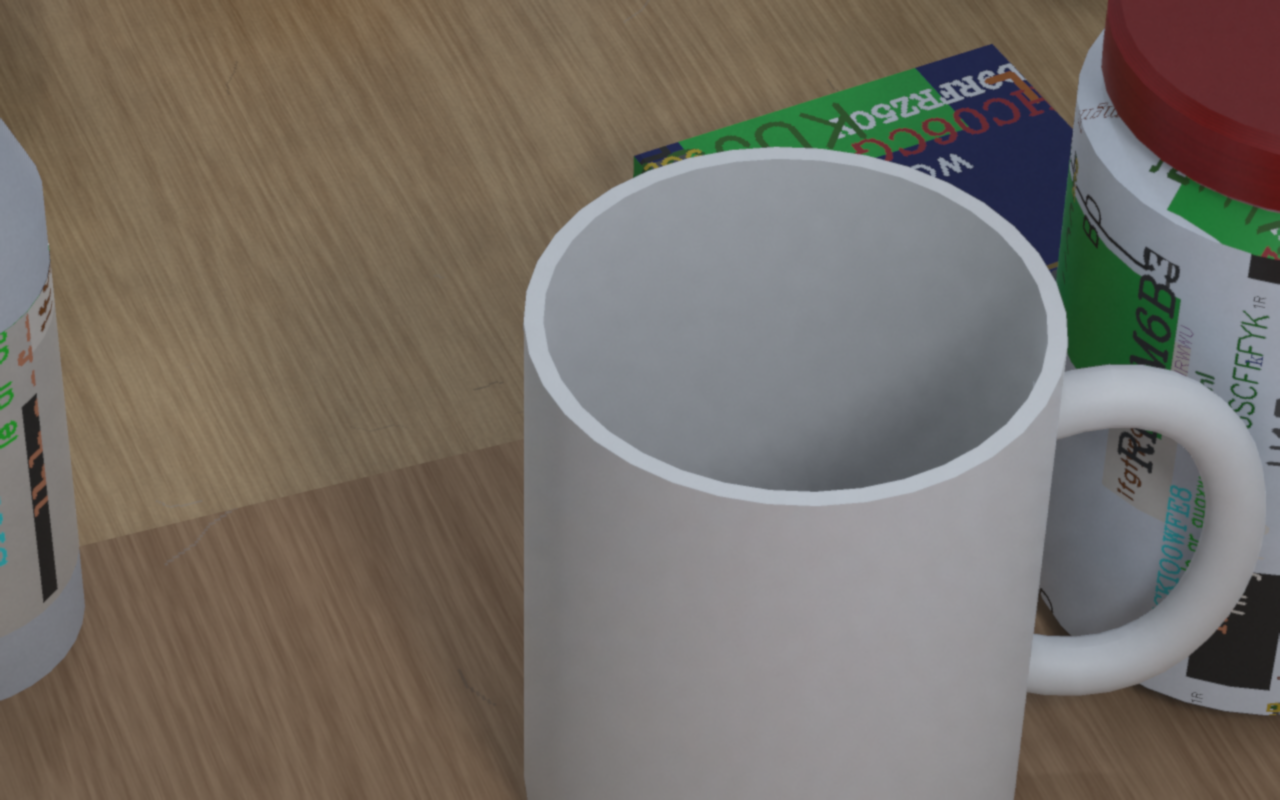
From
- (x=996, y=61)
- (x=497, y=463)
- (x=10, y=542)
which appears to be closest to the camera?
(x=10, y=542)

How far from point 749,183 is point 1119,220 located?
6.0 cm

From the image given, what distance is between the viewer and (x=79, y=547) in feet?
2.438

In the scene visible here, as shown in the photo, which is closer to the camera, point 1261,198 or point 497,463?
point 1261,198

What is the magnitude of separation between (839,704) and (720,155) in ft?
0.306

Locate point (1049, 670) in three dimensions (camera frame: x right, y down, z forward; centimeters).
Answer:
(6.8, 4.5, 68.7)

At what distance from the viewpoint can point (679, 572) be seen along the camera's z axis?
24.44 inches

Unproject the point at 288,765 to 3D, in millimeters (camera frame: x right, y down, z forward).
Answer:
(-60, 62, 705)

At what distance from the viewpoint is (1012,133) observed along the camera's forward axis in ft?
2.610

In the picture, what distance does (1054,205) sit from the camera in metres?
0.780

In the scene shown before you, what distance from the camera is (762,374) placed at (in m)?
0.697

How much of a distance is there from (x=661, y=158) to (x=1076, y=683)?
15.3cm

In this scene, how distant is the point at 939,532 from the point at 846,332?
78 millimetres

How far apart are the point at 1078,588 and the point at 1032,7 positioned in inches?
7.72

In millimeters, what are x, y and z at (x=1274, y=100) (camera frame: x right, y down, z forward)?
(98, -46, 640)

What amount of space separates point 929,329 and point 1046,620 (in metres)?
0.079

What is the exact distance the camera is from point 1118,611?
27.87 inches

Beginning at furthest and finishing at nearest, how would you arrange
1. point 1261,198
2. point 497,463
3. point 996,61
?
point 996,61 > point 497,463 > point 1261,198

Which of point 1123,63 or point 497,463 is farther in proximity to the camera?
point 497,463

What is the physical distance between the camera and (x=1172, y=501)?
684mm

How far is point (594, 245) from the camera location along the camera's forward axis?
658 mm

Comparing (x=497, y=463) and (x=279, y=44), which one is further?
(x=279, y=44)

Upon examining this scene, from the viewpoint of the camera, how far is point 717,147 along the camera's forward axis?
31.13 inches
